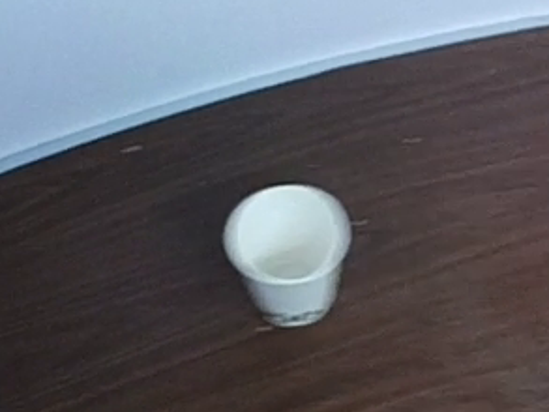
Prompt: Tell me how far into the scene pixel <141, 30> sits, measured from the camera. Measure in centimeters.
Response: Its depth is about 65.6 cm.

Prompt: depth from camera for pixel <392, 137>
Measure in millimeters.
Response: It's about 675 mm away.

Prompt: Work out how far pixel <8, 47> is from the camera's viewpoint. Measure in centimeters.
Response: Looks like 61.3 cm.

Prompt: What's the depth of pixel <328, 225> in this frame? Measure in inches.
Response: Somewhere near 19.7 in.

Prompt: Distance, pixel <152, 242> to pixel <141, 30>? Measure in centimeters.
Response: About 22.8 cm, straight-line.

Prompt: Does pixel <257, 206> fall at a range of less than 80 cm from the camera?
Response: yep

